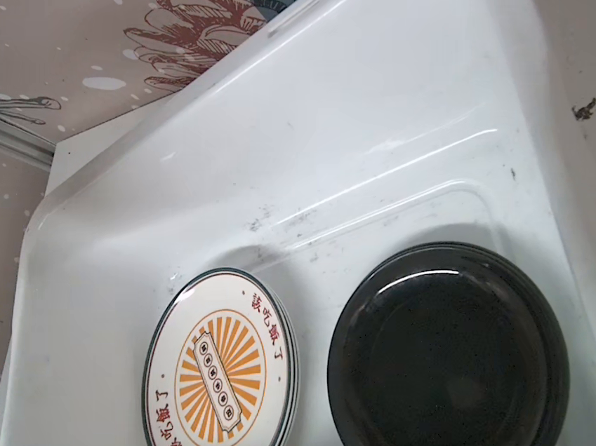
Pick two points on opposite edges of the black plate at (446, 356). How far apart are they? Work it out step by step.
Physical size ≈ 14.8 cm
Edge pixels: (332, 339), (564, 413)
Size in the image = sqrt((564 - 332)^2 + (413 - 339)^2) = 244 px
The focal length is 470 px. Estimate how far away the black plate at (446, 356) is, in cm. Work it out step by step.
Depth = focal length * physical size / size in the image = 470 * 14.8 / 244 = 28.5 cm
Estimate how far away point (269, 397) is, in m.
0.374
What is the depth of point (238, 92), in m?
0.300
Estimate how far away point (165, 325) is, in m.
0.460
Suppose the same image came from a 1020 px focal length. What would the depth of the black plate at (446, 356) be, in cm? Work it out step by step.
Depth = focal length * physical size / size in the image = 1020 * 14.8 / 244 = 61.9 cm
